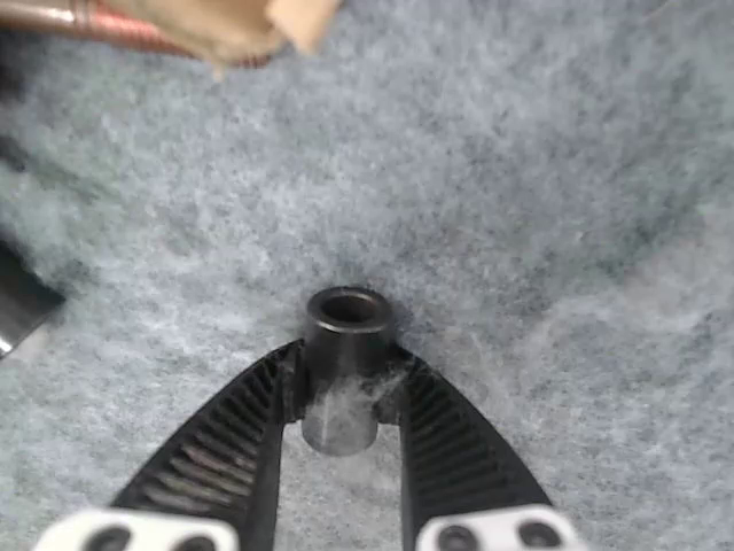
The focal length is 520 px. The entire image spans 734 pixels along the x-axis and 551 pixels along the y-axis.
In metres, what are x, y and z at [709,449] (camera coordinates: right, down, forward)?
(0.083, 0.043, 0.129)

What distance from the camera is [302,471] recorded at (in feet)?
0.454

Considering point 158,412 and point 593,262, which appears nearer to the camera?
point 593,262

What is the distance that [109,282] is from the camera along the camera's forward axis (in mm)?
115

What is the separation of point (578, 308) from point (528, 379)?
21 millimetres

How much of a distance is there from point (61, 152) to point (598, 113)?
0.338 feet

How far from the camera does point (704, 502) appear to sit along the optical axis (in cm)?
13.8

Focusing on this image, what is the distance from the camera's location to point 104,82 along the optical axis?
0.316 feet

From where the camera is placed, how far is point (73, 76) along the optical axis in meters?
0.096

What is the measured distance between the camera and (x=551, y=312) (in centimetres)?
11.4

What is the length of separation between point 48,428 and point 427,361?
10.1 cm

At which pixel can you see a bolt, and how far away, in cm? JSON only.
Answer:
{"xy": [103, 18], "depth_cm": 8.3}

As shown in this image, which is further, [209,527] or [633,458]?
[633,458]

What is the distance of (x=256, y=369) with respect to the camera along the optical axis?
0.108 meters

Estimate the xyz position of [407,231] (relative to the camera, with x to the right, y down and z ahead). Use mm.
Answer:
(6, -9, 107)

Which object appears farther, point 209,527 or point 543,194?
point 543,194

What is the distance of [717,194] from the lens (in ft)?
0.328

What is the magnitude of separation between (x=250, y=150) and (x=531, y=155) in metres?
0.054
